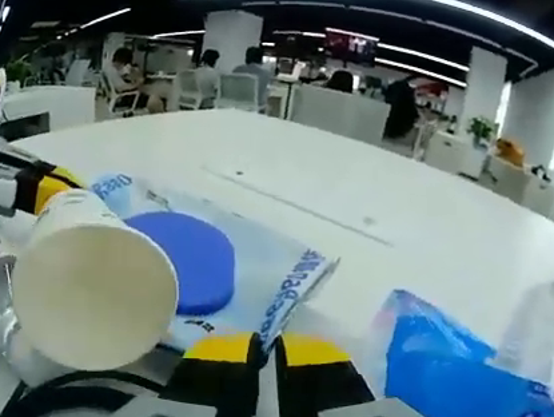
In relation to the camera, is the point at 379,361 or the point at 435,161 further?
the point at 435,161

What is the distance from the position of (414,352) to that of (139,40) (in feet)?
18.927

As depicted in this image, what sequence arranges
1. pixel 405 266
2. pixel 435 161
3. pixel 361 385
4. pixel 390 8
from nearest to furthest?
pixel 361 385, pixel 405 266, pixel 435 161, pixel 390 8

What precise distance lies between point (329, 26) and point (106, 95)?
3871 mm

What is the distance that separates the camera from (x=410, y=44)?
420.8 cm

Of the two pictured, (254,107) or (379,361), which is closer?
(379,361)

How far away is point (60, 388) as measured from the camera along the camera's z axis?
96 millimetres

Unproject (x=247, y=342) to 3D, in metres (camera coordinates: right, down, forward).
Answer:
(-0.010, 0.048, 0.094)

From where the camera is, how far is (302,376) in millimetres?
77

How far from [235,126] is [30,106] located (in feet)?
5.532

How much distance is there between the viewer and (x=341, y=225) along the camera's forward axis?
0.337 meters

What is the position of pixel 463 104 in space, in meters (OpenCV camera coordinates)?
(3.441, -1.868, 4.112)

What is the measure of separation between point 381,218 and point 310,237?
0.442 feet

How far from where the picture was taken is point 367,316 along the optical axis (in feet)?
0.674

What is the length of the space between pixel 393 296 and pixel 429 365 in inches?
2.48

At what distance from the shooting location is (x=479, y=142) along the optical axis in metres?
2.663

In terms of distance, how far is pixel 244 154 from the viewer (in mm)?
534

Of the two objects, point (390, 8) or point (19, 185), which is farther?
point (390, 8)

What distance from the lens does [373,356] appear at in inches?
6.69

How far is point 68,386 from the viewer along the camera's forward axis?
0.324ft

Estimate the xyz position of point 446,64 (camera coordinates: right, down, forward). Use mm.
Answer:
(3231, -2676, 4141)

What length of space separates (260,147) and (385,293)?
433 millimetres

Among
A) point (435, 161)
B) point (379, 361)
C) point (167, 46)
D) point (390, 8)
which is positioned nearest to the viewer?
point (379, 361)
